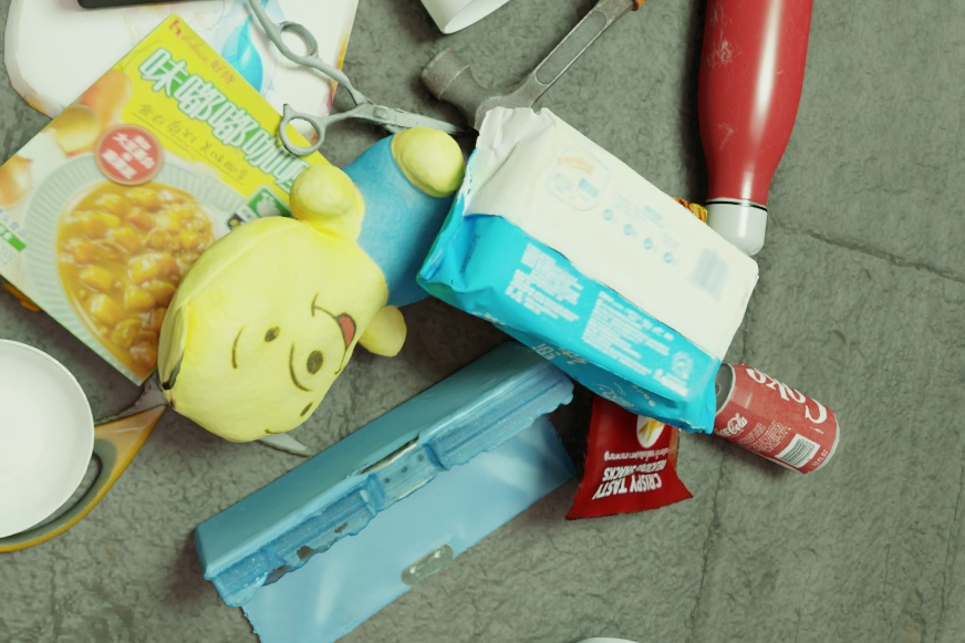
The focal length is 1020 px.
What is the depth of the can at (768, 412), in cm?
72.4
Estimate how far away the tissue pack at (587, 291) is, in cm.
57.8
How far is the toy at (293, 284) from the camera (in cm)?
57.1
